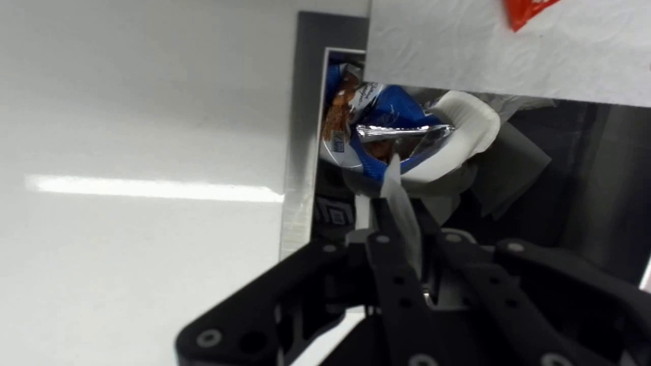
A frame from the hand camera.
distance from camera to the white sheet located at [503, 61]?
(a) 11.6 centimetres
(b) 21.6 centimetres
(b)
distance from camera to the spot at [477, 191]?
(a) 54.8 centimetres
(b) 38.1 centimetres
(a)
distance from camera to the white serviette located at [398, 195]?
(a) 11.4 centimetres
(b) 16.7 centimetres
(b)
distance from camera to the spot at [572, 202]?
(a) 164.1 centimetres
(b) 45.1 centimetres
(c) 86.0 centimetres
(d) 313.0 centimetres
(b)
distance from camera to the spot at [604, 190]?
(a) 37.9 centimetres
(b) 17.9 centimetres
(a)
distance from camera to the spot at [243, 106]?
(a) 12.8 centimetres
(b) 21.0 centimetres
(b)
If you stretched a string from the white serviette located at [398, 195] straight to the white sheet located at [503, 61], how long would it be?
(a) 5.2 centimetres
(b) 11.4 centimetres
(b)
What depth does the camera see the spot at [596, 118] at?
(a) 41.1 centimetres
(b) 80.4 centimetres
(a)
